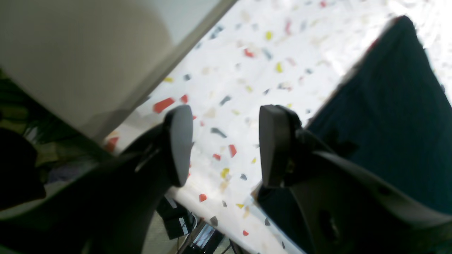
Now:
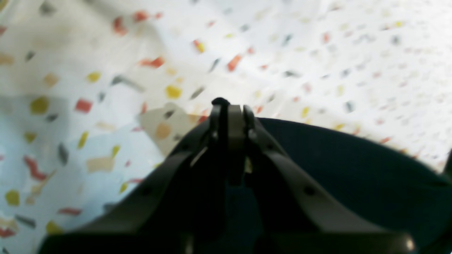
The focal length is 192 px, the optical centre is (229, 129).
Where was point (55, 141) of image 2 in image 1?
[301, 17]
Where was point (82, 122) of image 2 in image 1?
[316, 14]
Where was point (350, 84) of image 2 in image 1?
out of view
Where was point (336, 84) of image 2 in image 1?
[447, 65]
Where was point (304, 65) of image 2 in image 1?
[431, 43]
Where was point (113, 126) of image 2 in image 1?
[328, 24]
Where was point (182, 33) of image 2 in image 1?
out of view
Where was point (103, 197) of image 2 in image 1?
[309, 62]
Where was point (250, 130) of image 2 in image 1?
on the gripper
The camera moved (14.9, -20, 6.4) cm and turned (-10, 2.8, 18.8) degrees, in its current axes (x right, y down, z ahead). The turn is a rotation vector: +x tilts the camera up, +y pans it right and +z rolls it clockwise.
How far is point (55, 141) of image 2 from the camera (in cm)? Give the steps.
Match in image 1: (301, 17)
Lens distortion: small
With the camera's turn undone = (301, 17) rotated by (10, -2.8, -18.8) degrees = (249, -50)
Parallax in x = 249 - 55 = 194 px
Pixels from centre = 249 - 229 = 20 px
Depth = (focal length * move right - pixels from centre * move ahead) / parallax = (192 * 14.9 - 20 * 6.4) / 194 = (2860.8 - 128) / 194 = 2732.8 / 194 = 14.1 cm
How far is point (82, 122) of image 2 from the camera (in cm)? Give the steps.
Match in image 1: (316, 14)
Lens distortion: small
With the camera's turn undone = (316, 14) rotated by (10, -2.8, -18.8) degrees = (264, -59)
Parallax in x = 264 - 82 = 182 px
Pixels from centre = 264 - 229 = 35 px
Depth = (focal length * move right - pixels from centre * move ahead) / parallax = (192 * 14.9 - 35 * 6.4) / 182 = (2860.8 - 224) / 182 = 2636.8 / 182 = 14.5 cm
